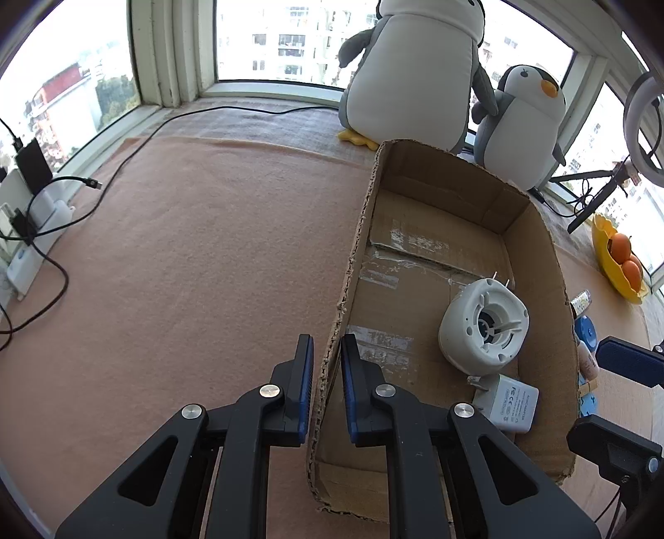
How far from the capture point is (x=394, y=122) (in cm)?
26.3

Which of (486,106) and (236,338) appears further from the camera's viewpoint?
(486,106)

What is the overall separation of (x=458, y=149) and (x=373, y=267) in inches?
9.76

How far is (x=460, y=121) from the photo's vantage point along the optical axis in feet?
0.823

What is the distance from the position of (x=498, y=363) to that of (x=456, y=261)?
11.0 cm

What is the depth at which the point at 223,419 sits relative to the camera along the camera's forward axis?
0.223ft

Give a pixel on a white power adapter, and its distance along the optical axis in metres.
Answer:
[508,402], 0.118 metres

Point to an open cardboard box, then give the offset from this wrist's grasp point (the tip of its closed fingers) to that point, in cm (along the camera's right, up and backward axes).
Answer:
(448, 183), offset (11.9, 12.6, -8.9)

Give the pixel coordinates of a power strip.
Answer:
(28, 265)

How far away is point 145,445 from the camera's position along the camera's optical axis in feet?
0.152

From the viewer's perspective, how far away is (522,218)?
0.203 metres

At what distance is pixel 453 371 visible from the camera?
15.4 cm

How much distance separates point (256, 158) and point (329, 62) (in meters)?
0.261

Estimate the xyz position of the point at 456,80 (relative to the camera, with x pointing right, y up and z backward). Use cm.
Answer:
(15.3, 23.2, -20.7)

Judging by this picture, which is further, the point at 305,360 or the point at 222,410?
the point at 305,360

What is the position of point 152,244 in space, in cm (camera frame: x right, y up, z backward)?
(-15.2, 2.8, -18.4)

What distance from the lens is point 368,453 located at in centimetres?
12.1

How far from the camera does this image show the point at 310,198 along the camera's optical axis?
0.230 m

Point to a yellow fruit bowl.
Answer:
(614,257)

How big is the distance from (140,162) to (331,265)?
0.291m

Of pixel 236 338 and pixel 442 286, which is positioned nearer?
pixel 236 338
